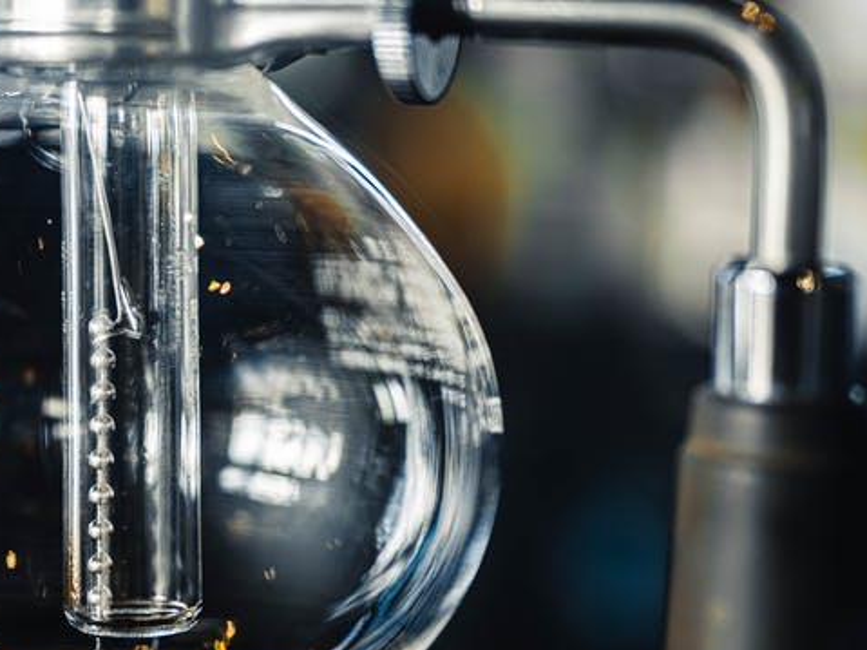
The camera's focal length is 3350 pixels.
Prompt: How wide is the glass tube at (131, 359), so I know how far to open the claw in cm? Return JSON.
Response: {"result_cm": 1.7}

